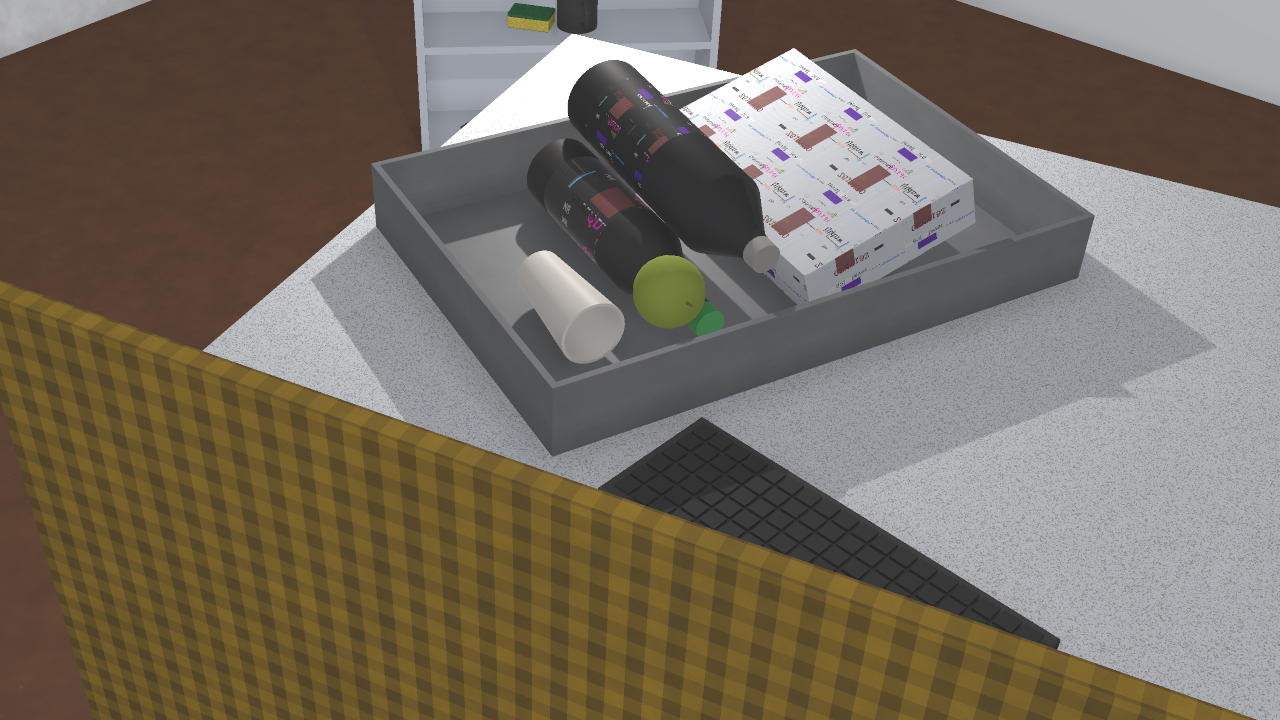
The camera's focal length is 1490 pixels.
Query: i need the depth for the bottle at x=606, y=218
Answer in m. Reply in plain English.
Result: The camera is 1.44 meters from the bottle at x=606, y=218.
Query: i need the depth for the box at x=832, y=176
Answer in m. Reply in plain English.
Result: The camera is 1.49 meters from the box at x=832, y=176.
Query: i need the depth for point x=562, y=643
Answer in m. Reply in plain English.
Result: The camera is 1.02 meters from point x=562, y=643.
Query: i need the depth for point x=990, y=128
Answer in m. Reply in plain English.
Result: The camera is 3.47 meters from point x=990, y=128.
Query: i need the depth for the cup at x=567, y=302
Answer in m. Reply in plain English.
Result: The camera is 1.34 meters from the cup at x=567, y=302.
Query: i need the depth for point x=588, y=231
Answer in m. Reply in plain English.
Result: The camera is 1.45 meters from point x=588, y=231.
